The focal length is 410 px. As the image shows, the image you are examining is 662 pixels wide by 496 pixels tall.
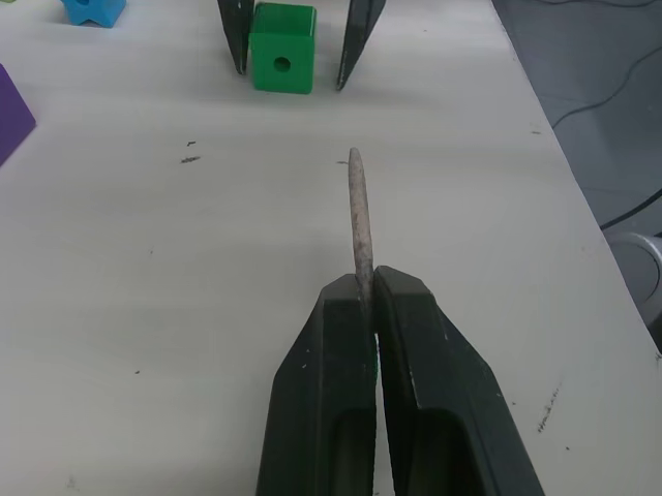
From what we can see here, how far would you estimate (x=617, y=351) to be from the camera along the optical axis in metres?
0.13

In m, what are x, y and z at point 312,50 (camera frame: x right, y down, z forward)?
(-0.008, -0.087, 0.180)

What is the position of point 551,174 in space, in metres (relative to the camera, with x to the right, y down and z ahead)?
(0.097, -0.032, 0.179)

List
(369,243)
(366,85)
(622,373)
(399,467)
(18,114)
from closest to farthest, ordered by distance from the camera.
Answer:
(399,467) < (369,243) < (622,373) < (18,114) < (366,85)

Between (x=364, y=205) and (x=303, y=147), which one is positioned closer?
(x=364, y=205)

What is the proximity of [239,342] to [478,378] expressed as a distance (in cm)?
7.8

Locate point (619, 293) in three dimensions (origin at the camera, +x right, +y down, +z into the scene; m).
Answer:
(0.103, 0.017, 0.144)

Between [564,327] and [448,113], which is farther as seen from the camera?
[448,113]

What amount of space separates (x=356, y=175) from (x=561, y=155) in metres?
0.12

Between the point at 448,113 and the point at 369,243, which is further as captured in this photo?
the point at 448,113

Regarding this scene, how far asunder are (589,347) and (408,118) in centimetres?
12.2

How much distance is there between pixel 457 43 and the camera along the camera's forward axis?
23.8cm

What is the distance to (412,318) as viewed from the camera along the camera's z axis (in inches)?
2.86

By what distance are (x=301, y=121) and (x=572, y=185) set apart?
0.12 metres

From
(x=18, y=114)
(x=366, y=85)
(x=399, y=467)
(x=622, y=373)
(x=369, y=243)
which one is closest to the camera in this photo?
(x=399, y=467)

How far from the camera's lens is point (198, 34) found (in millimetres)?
223

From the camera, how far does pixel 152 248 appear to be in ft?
0.46

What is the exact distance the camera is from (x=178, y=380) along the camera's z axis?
0.12 metres

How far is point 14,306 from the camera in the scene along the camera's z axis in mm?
125

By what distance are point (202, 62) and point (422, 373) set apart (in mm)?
202

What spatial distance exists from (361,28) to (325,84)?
0.104 ft

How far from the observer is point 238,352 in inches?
4.76

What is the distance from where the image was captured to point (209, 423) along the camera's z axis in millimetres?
109
